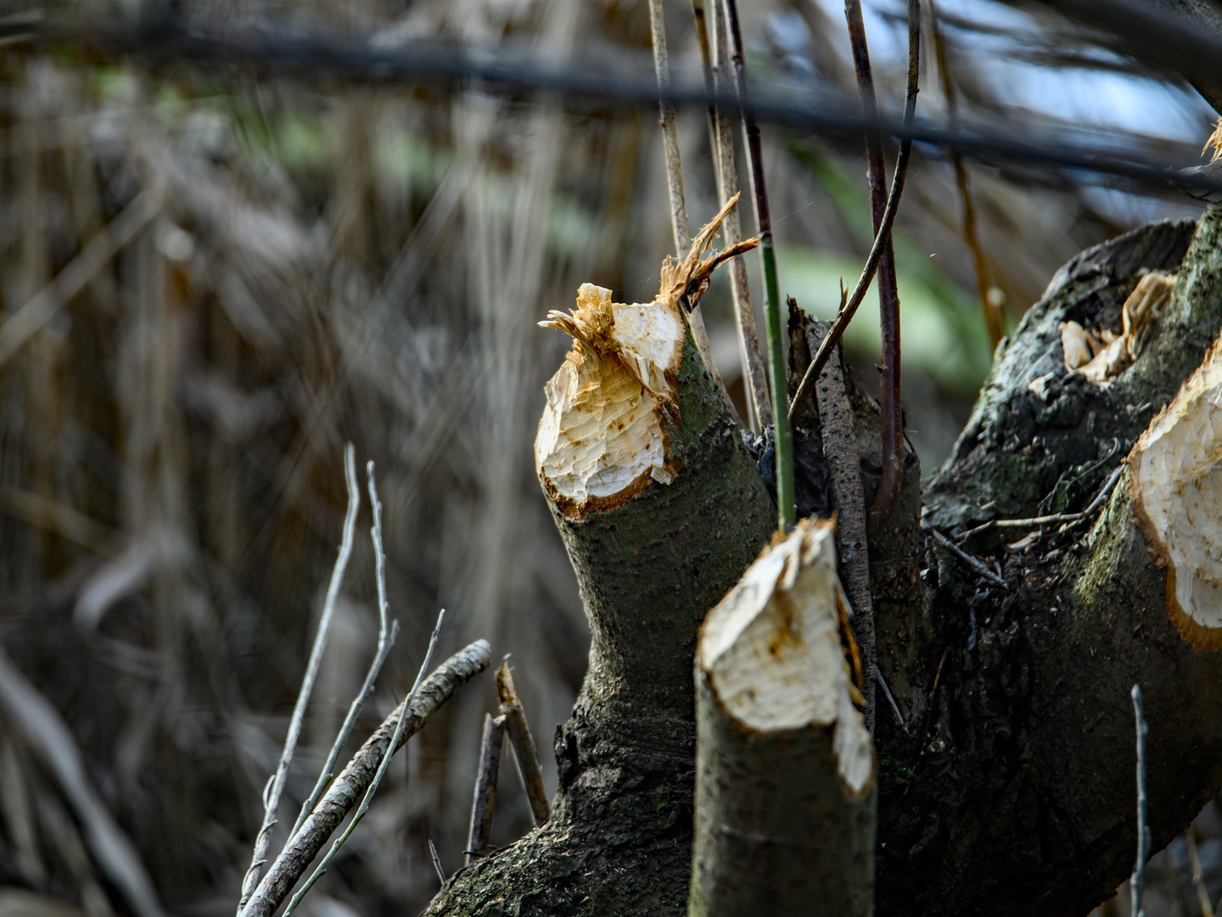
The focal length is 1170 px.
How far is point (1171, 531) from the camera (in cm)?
53.9
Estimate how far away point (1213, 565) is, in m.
0.538
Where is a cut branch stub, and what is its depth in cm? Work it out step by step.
Location: (783, 743)
Edge pixels: (780, 913), (803, 520)
Size in pixels = √((803 − 780)² + (913 − 520)²) = 394 px
Real size ≈ 13.7 cm
Distance from the camera = focal length × real size ÷ size in pixels = 1170 × 13.7 ÷ 394 = 40.7 cm
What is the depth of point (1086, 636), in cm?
57.7
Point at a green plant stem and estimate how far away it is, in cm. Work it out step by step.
Location: (778, 389)
Edge pixels: (752, 157), (788, 529)
Size in pixels = √((788 − 752)² + (529 − 157)²) = 374 px
Real size ≈ 14.5 cm
Distance from the camera = focal length × real size ÷ size in pixels = 1170 × 14.5 ÷ 374 = 45.4 cm
